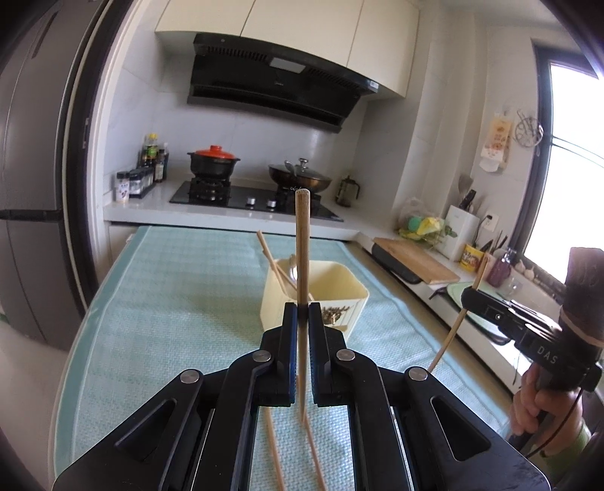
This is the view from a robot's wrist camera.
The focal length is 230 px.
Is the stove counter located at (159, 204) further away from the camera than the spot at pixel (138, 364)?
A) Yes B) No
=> A)
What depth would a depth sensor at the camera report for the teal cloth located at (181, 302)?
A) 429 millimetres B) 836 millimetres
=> A)
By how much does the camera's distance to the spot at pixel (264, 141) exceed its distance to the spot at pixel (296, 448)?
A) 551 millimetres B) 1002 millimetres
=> B)
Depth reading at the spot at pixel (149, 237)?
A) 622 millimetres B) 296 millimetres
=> A)
